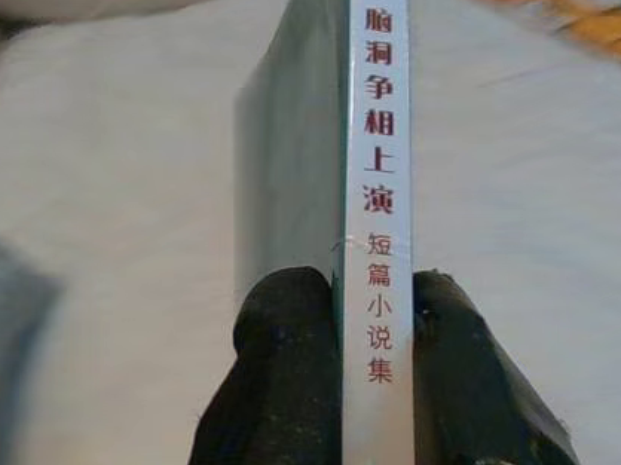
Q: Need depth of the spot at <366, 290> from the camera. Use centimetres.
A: 7.9 centimeters.
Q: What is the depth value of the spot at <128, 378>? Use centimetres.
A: 36.3 centimeters.
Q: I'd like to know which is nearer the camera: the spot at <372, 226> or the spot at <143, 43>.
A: The spot at <372, 226>.
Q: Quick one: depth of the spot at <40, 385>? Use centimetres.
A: 36.4 centimeters.
